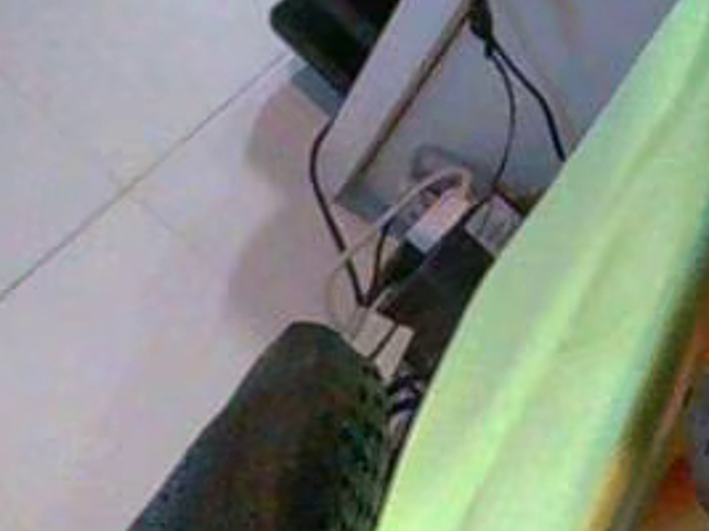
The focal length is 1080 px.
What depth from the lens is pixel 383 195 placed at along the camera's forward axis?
0.92 meters

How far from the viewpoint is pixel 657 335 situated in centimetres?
10.8

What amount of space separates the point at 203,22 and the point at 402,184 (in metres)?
0.25

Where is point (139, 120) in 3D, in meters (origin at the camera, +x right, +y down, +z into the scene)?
(-0.180, -0.122, 0.942)

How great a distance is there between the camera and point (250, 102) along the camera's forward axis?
3.172 ft

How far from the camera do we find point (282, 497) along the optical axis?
0.07 m

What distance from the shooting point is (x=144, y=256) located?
91.0cm

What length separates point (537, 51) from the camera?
662 mm

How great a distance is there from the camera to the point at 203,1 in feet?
3.23

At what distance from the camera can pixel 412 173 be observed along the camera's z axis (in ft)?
2.86

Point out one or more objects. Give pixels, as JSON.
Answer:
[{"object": "green plate", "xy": [617, 229]}]

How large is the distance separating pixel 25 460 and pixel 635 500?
0.79 m

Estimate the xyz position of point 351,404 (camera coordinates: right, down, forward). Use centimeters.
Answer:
(0.0, 1.2, 9.0)

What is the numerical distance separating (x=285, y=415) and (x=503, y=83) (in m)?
0.65

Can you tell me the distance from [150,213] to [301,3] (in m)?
0.21
